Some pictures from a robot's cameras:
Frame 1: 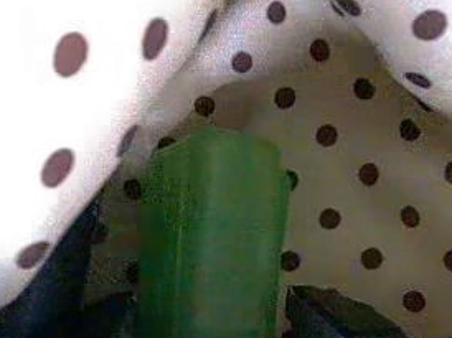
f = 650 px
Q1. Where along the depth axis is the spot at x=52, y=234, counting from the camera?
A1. About 7.6 centimetres.

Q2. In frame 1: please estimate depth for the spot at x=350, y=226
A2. About 10.8 centimetres.

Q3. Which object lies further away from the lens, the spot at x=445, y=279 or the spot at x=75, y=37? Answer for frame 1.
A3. The spot at x=445, y=279.

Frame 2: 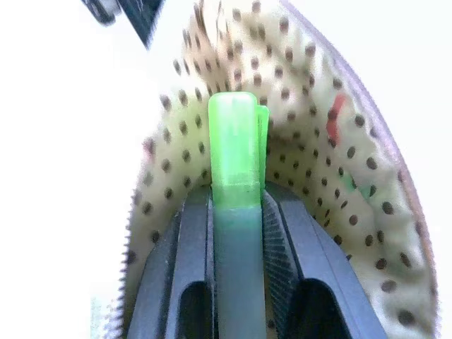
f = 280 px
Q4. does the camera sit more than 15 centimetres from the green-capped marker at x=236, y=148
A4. No.

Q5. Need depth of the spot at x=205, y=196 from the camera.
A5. About 8.1 centimetres.

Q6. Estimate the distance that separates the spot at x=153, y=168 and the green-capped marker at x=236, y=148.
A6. About 2.5 centimetres.

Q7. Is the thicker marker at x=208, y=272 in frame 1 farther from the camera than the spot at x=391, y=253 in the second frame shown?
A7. Yes.

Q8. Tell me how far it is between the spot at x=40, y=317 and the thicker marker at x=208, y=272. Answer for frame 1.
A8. About 2.5 centimetres.

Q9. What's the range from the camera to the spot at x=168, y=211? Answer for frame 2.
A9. About 7.9 centimetres.

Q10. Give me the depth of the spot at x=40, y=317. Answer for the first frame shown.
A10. About 7.7 centimetres.

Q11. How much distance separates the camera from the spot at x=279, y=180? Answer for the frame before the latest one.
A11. About 9.6 centimetres.

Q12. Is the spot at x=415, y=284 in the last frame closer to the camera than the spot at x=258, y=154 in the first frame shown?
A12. Yes.

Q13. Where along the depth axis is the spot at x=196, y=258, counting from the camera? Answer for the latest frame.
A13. About 6.2 centimetres.

